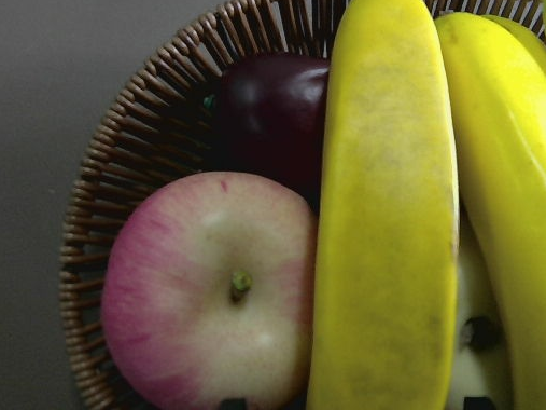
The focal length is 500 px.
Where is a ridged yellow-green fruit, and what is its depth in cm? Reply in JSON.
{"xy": [387, 248], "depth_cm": 13.2}
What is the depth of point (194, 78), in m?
0.20
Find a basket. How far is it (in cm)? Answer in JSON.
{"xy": [152, 137], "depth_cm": 20.2}
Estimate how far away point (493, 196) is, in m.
0.15
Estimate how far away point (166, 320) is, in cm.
14.1
